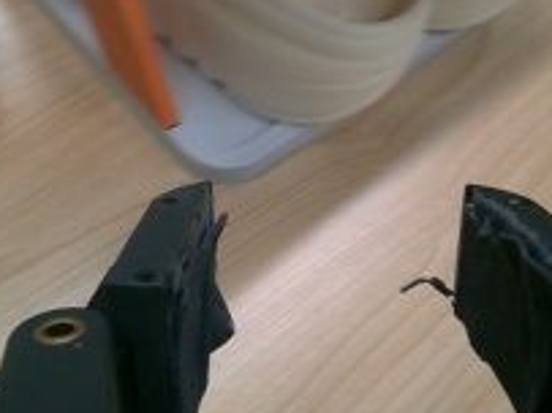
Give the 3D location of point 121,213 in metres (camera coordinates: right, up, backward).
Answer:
(-0.058, -0.003, -0.223)

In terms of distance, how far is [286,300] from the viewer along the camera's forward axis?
219mm

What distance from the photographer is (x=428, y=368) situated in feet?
0.71

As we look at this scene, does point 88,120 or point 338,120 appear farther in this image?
point 338,120

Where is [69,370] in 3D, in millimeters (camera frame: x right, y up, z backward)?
(-23, -18, -64)

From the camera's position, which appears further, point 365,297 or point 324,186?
point 324,186

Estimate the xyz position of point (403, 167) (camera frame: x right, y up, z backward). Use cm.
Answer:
(5.6, 1.7, -26.1)

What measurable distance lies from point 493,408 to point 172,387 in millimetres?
173

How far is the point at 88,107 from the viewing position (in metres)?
0.24

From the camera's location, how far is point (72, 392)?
0.199ft

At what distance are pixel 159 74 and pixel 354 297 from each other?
0.11m

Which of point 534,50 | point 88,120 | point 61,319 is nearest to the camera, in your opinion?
point 61,319

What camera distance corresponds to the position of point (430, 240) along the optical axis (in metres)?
0.24

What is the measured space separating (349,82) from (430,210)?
0.07m

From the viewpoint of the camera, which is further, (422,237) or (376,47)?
(422,237)

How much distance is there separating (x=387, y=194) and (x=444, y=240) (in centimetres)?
3.1

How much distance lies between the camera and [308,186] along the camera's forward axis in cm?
24.5

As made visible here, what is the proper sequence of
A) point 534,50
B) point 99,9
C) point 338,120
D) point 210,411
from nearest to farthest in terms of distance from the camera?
point 210,411, point 99,9, point 338,120, point 534,50

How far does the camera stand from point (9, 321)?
0.20 metres

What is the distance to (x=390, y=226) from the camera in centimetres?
24.4

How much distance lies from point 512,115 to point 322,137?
0.10 m

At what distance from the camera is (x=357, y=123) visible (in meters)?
0.27

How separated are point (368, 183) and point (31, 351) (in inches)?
7.84
